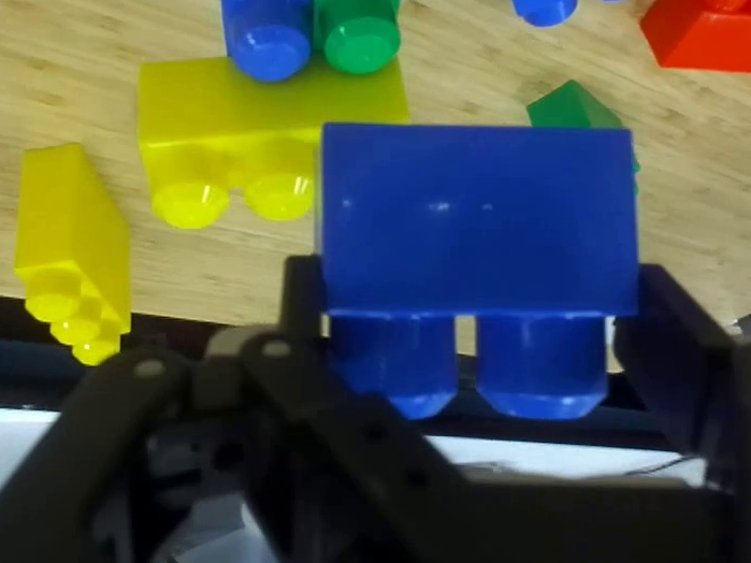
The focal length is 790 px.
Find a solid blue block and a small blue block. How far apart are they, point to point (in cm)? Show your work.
Solid blue block: pixel (540, 355), depth: about 15.5 cm
Small blue block: pixel (474, 226), depth: about 15.1 cm
Difference across the image: about 2.9 cm
Depth difference = 15.5 - 15.1 = 0.4 cm
Distance = sqrt(difference across the image^2 + depth difference^2) = sqrt(2.9^2 + 0.4^2) = 2.9 cm
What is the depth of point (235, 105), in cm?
27.9
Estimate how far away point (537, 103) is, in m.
0.457
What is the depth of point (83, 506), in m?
0.087
